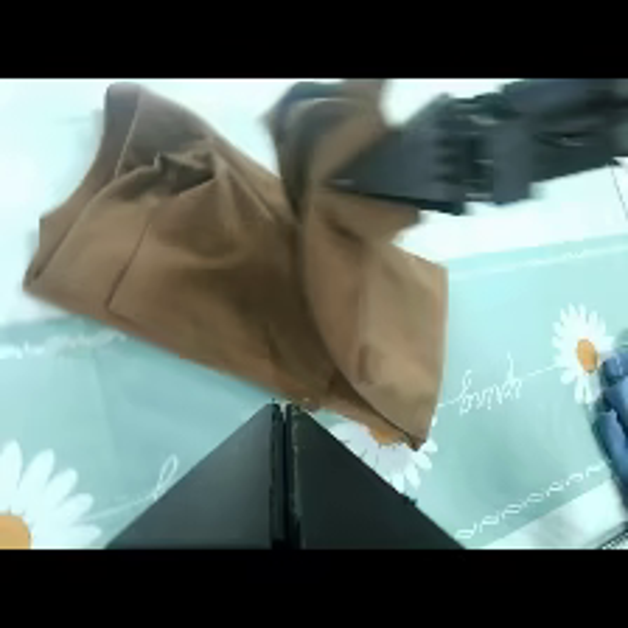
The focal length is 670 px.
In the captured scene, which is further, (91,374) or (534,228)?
(534,228)

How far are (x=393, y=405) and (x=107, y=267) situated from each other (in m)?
0.252

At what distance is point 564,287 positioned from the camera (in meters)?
0.757

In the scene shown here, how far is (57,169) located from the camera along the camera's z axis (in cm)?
46.9

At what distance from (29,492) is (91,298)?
5.19 inches

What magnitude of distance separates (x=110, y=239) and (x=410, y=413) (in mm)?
279

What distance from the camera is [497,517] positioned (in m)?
0.612

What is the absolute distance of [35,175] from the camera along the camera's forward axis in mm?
459

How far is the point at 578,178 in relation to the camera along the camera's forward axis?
2.721 feet

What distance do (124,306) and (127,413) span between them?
7.5cm

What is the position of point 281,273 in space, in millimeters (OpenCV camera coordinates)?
(-9, -41, 535)

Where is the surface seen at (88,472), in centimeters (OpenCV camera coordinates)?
(-13.0, 9.4, 42.9)

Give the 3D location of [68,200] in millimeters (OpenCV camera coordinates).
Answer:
(-156, -87, 468)

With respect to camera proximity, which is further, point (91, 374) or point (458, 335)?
point (458, 335)

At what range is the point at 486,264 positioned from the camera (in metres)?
0.693

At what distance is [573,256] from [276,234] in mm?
416

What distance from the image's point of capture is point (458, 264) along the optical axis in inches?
26.35

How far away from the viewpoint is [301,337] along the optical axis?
1.749 feet

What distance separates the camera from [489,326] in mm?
671

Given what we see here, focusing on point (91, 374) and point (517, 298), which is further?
point (517, 298)

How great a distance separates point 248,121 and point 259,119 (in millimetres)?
12
